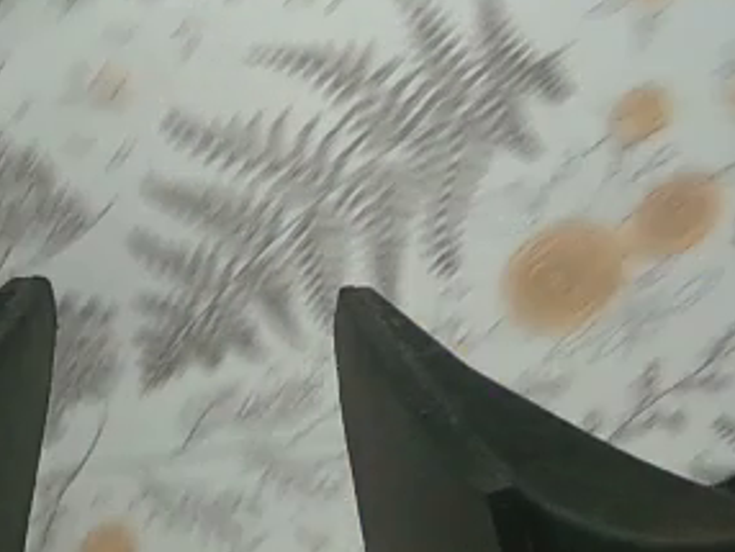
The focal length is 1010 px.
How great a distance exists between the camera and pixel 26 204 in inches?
10.73

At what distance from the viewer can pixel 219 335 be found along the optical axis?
0.311 meters

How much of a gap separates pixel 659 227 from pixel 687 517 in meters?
0.280

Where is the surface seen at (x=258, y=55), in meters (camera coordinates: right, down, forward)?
(-0.030, -0.061, 0.273)

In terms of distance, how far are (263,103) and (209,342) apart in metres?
0.078

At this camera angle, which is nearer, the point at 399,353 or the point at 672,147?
the point at 399,353

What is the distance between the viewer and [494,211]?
0.319m

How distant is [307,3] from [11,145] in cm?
9.0

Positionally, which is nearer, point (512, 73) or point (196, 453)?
point (512, 73)

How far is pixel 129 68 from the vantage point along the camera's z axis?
0.264 metres

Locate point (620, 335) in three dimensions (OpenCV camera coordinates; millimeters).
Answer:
(82, 19, 356)

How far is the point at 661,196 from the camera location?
0.335 meters

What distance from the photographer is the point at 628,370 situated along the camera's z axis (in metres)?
0.364

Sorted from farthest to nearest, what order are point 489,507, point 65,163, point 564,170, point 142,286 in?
point 564,170 > point 142,286 > point 65,163 > point 489,507

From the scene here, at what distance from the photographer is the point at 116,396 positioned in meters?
0.310

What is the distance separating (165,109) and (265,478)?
0.439 ft

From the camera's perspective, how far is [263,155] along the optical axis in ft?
0.943

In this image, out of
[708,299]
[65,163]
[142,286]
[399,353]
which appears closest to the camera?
[399,353]

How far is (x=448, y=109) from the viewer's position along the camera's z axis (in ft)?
0.979

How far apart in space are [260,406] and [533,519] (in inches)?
10.34

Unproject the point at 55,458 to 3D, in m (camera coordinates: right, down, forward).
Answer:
(-0.099, 0.058, 0.314)

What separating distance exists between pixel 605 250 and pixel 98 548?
19.2 cm

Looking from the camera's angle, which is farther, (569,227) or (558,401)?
(558,401)
